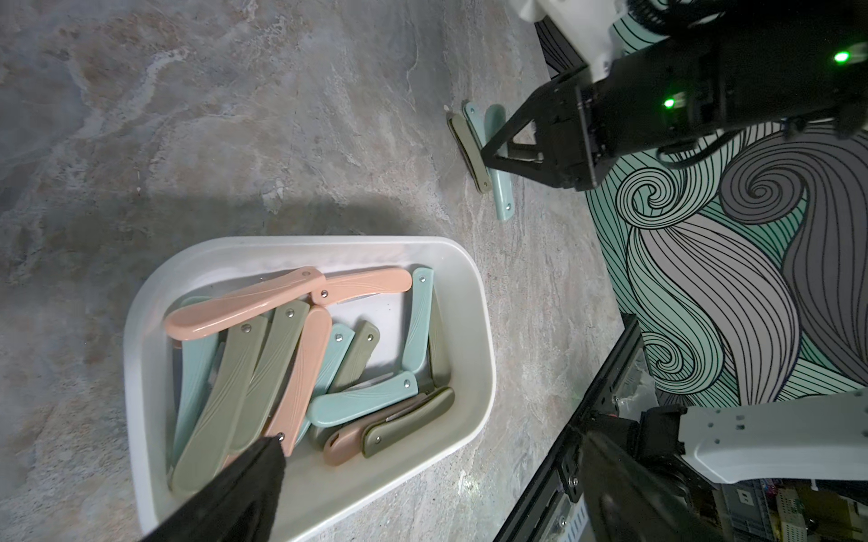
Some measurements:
Operator: Is the white storage box at (483, 329) within 0.04 m of the gripper's line of approach? Write 1 for yes and 0 for no.
Robot: 0
Operator: The olive knife at (471, 160) — how much sideways and how much up or down to line up?
Robot: About 0.057 m right and 0.036 m up.
Operator: What is the depth gap between the gripper fingertips and the white storage box at (483, 329), along the approach direction only?
Robot: I'd say 0.171 m.
Operator: Please estimate how far the olive knife at (471, 160) lies ahead of the gripper tips along its pointing axis.
Robot: 0.355 m or so.
